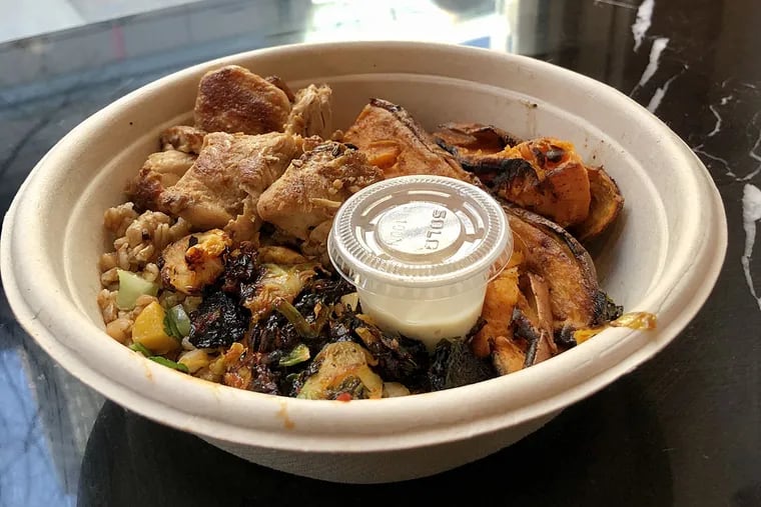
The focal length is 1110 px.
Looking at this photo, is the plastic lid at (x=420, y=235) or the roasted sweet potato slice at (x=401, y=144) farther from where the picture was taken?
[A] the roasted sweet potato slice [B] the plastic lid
A
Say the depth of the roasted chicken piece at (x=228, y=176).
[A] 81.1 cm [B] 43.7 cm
B
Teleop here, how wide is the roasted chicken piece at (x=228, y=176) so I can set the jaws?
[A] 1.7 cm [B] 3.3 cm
B
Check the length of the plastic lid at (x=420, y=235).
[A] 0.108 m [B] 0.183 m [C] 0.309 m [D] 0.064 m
D
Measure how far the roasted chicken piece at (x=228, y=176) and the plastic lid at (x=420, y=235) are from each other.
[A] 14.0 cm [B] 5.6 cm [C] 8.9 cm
C
